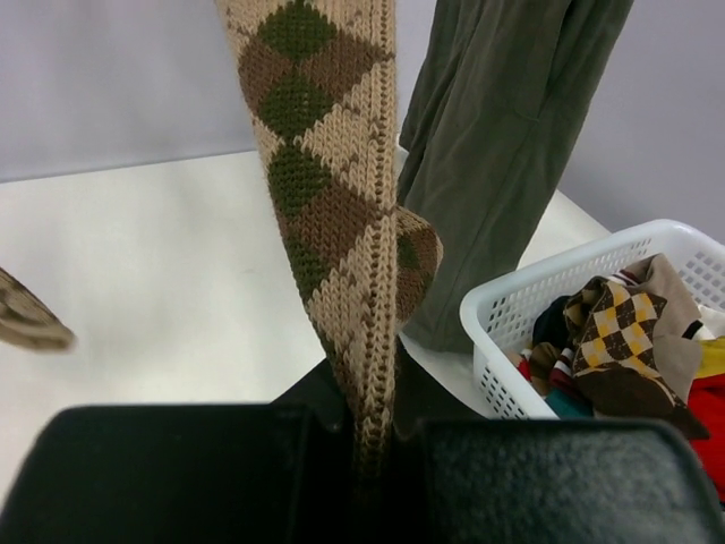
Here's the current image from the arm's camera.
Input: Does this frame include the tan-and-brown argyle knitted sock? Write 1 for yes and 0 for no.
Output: 1
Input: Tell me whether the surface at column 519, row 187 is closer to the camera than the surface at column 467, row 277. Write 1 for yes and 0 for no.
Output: 1
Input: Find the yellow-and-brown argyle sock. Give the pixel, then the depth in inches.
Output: column 612, row 340, 15.0 inches
